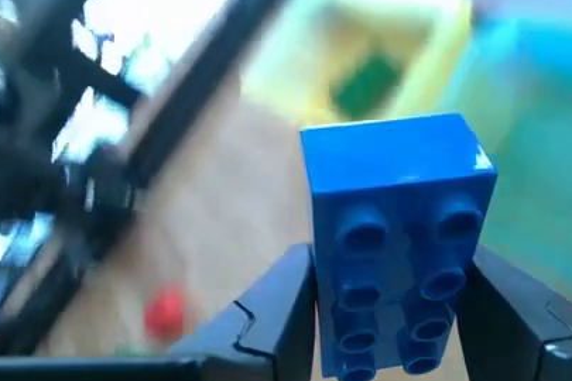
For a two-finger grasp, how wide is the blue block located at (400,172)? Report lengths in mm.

Close to 29 mm.

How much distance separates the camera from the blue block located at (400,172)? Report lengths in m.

Roughly 0.073 m from the viewpoint.

